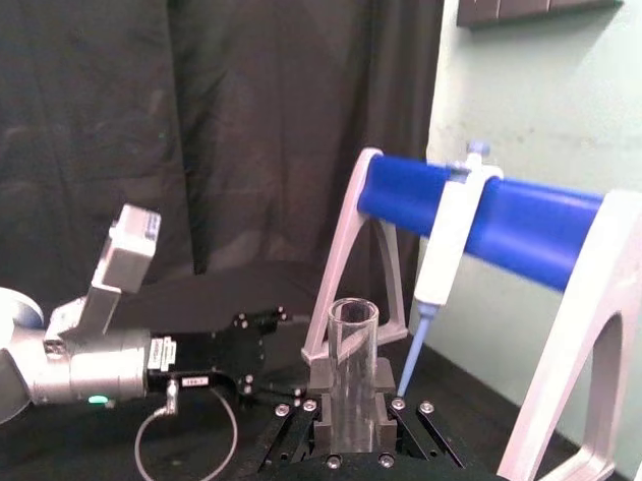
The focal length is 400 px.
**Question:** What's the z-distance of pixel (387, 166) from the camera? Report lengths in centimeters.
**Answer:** 44.7

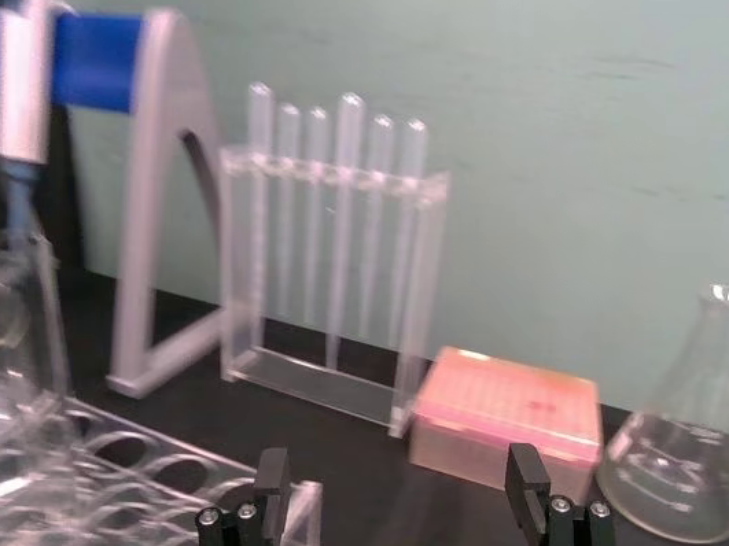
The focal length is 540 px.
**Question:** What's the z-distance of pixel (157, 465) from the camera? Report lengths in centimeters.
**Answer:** 35.0

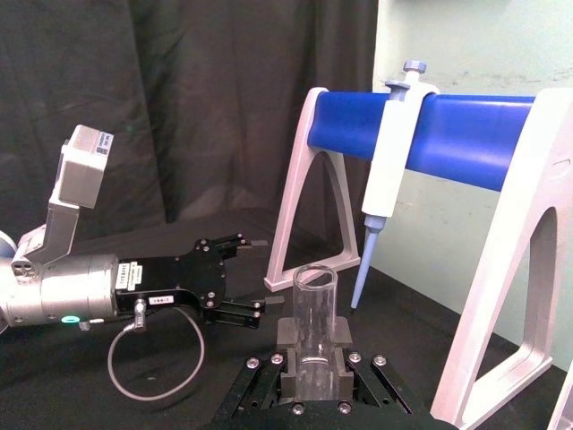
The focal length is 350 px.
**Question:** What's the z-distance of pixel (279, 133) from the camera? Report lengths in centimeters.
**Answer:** 81.0

